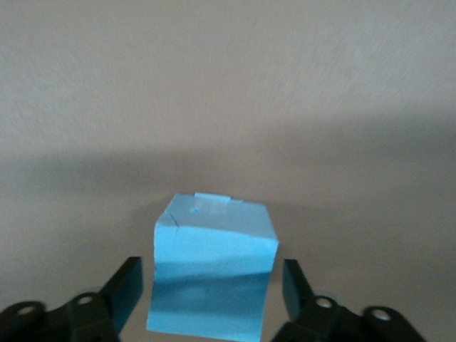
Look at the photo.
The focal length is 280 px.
Query: does the sky-blue block at <212, 278> fall within 4.1 centimetres of gripper tips
Result: yes
